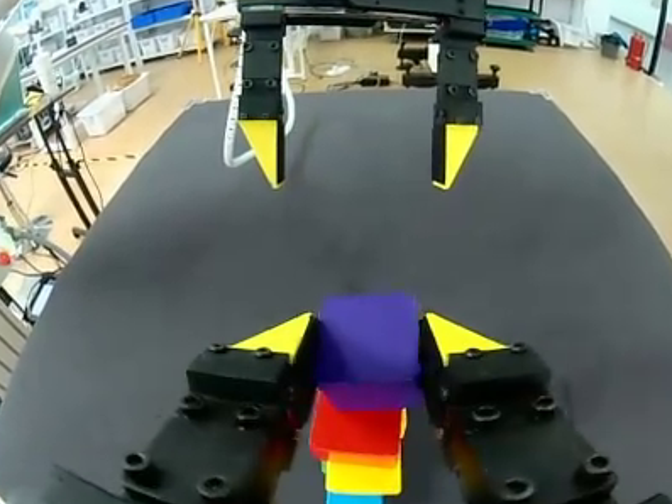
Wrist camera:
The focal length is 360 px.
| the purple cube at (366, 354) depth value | 4 in |
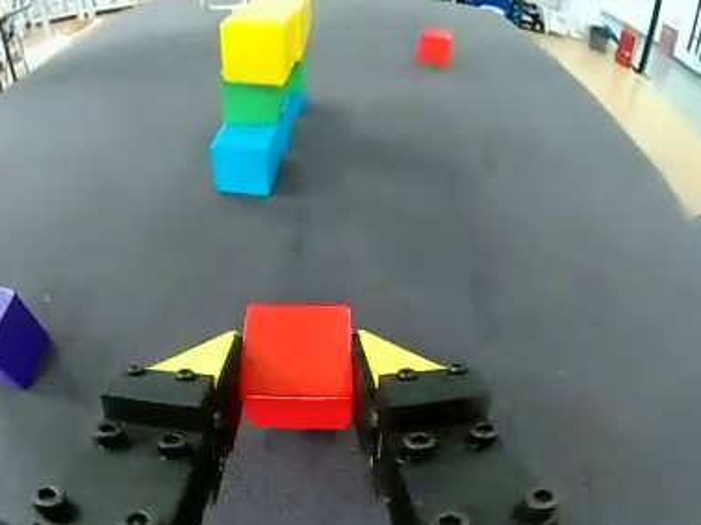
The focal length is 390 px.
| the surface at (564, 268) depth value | 7 in |
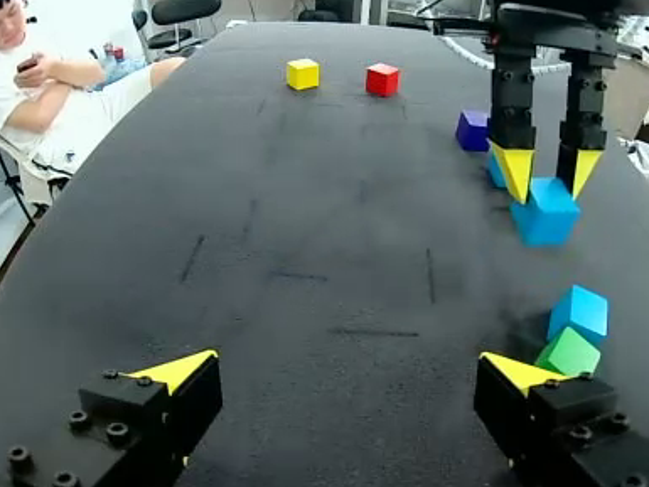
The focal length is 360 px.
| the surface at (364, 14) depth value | 79 in |
